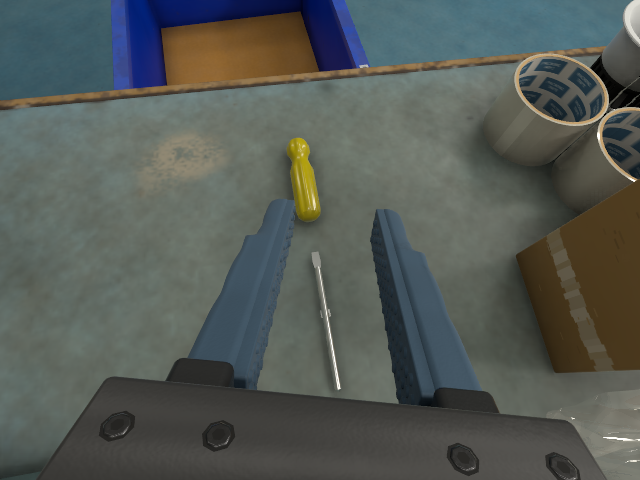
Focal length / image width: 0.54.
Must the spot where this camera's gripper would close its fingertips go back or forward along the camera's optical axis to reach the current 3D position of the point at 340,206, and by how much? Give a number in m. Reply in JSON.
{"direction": "forward", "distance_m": 0.160}

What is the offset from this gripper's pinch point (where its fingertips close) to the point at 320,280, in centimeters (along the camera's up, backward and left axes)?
(-4.3, -12.7, 0.6)

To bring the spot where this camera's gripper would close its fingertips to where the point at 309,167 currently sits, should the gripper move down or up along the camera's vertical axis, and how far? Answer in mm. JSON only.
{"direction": "up", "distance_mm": 56}

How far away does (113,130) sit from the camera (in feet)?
1.142

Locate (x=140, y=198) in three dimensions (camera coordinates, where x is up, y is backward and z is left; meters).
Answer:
(0.037, -0.322, 0.162)

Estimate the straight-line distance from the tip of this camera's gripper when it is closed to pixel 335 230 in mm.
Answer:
151

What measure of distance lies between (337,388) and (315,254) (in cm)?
10.7

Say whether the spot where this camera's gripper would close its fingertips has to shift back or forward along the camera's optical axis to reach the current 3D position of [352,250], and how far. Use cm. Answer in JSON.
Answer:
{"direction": "forward", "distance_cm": 14.4}

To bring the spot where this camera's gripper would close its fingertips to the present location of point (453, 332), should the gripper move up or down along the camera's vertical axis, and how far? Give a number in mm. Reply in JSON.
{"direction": "down", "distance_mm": 33}

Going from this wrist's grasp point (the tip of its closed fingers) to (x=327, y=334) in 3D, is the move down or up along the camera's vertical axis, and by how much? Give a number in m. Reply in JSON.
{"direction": "down", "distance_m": 0.083}

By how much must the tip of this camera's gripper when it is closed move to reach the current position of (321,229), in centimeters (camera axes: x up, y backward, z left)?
(0.0, -15.0, 0.5)

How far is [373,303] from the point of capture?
0.969ft

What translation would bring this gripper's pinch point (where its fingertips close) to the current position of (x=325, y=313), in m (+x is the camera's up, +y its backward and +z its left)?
(-0.068, -0.117, 0.002)

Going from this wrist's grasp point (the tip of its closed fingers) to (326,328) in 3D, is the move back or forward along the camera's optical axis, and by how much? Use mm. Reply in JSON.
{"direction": "forward", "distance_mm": 113}

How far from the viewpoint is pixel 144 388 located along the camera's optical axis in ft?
0.195

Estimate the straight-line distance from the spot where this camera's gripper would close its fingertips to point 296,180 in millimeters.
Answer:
156

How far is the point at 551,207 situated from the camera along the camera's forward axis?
0.337m

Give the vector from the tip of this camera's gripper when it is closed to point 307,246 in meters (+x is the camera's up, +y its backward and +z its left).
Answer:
(-0.015, -0.144, 0.017)
